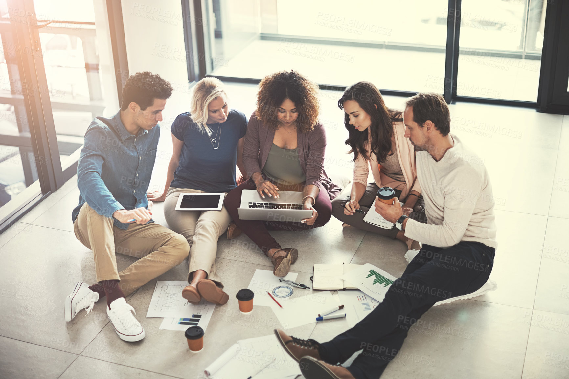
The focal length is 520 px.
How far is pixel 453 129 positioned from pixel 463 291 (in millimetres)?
2745

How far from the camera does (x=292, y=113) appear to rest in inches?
124

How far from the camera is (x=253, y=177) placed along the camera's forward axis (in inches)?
131

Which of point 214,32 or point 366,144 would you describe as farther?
point 214,32

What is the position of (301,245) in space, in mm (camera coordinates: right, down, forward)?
(107, 361, 3332)

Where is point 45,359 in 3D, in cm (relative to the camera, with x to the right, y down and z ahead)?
(-113, 81, 245)

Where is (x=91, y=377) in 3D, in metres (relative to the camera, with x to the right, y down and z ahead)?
(-0.88, 0.86, 2.35)

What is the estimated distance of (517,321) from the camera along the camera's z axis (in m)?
2.65

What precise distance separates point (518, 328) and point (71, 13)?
393 cm

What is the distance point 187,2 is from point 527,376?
197 inches

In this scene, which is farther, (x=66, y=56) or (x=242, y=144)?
(x=66, y=56)

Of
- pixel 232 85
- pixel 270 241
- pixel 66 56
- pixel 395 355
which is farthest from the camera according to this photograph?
pixel 232 85

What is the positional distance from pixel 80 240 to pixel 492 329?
7.55 ft

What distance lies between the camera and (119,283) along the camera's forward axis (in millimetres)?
2812

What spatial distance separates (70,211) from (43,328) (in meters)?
1.27

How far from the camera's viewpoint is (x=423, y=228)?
2639mm

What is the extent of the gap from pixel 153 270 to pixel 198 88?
1.14 meters

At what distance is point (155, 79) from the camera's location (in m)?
3.01

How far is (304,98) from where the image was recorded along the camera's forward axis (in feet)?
10.3

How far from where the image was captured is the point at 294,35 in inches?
233

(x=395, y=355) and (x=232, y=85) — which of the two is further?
(x=232, y=85)

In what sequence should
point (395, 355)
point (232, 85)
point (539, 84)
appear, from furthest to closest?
point (232, 85), point (539, 84), point (395, 355)

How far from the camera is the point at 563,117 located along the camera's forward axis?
5.05 metres
